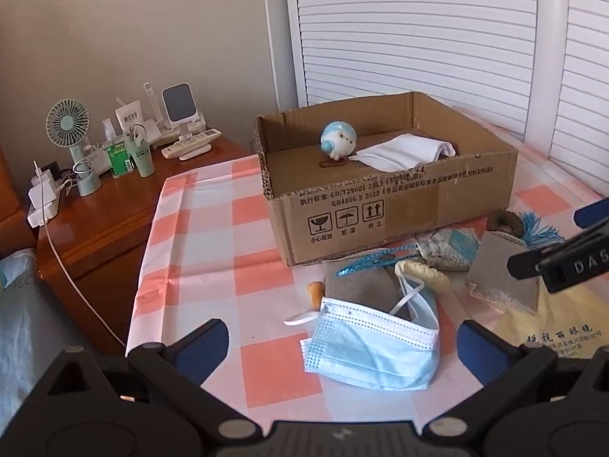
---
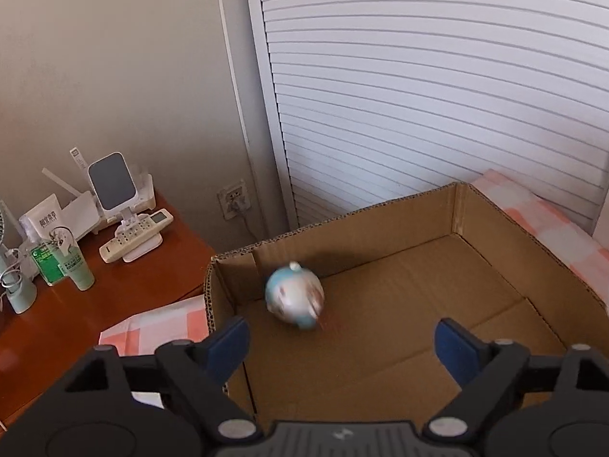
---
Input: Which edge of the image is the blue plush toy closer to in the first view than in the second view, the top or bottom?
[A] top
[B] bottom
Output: A
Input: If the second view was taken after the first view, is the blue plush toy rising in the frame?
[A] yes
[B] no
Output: B
